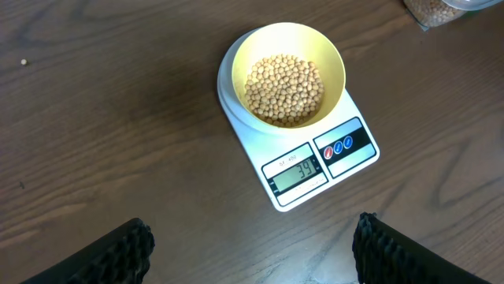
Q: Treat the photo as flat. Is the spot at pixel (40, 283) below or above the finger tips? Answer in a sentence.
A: The spot at pixel (40, 283) appears below the finger tips in the photo.
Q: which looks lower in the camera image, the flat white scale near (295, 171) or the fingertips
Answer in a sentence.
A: In the camera image, the fingertips appear lower than the flat white scale near (295, 171).
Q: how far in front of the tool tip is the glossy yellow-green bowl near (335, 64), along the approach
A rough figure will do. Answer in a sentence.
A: Along where the gripper points, the separation between its tips and the glossy yellow-green bowl near (335, 64) is 22 centimetres.
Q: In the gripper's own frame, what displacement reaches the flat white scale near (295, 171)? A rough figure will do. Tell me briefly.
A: You'd move 5 centimetres right, 10 centimetres down and 19 centimetres forward.
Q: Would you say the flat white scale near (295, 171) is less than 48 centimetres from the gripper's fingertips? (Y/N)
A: Y
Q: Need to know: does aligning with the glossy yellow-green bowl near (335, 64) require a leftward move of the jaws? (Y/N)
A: N
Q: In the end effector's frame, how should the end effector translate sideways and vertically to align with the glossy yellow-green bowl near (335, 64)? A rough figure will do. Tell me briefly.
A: Go 9 centimetres right and 3 centimetres up.
